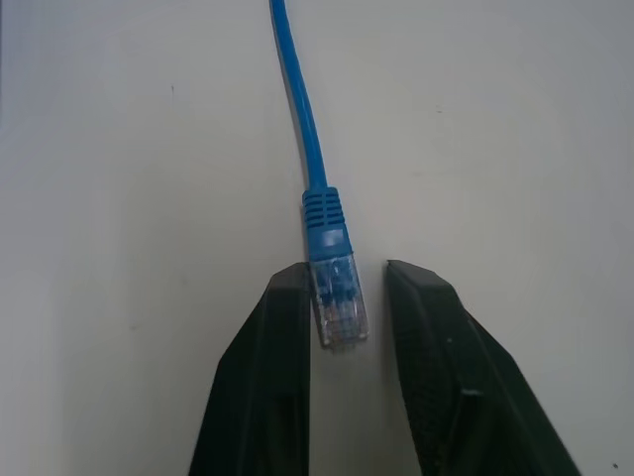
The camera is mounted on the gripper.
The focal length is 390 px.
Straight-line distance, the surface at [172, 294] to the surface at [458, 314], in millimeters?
My estimate is 70mm.

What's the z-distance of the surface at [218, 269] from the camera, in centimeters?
Looks like 10.2cm.

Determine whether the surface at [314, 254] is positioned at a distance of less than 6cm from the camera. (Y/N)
N

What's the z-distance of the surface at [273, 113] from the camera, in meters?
Maybe 0.114m.

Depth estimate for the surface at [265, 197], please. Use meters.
0.107m.

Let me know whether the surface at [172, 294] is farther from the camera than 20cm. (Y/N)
N

